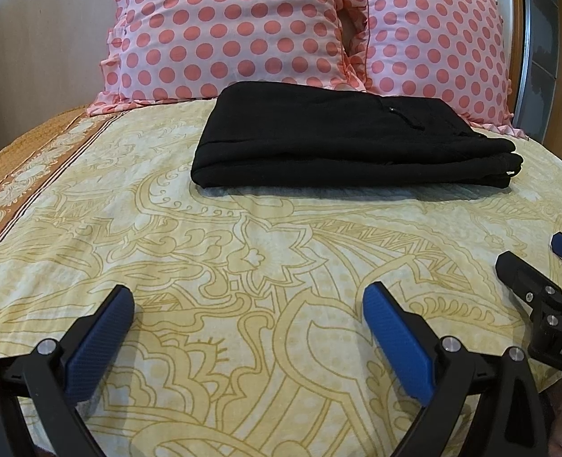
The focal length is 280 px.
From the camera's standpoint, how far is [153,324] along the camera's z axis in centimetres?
10.4

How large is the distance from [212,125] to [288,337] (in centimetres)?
19.0

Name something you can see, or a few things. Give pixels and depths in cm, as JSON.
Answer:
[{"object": "bed sheet", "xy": [232, 260], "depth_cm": 13.9}]

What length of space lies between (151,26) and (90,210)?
15.24 inches

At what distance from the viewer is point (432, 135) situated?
0.815 feet

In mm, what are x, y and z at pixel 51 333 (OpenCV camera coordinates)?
(-102, 51, 86)

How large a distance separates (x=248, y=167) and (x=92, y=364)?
0.152m

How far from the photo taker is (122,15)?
1.229ft

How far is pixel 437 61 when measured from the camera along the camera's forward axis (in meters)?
0.388

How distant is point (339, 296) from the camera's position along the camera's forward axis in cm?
12.4

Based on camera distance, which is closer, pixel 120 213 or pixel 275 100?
pixel 120 213

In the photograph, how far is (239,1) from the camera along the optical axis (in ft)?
1.122

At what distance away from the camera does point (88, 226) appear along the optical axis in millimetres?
148

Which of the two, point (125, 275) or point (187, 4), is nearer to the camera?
point (125, 275)

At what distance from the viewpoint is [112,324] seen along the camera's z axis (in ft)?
0.276

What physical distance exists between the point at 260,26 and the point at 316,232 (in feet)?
1.304

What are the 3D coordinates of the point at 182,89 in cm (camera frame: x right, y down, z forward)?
(-16.1, -23.4, 40.0)

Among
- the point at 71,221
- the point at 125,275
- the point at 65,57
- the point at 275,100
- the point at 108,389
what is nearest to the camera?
the point at 108,389
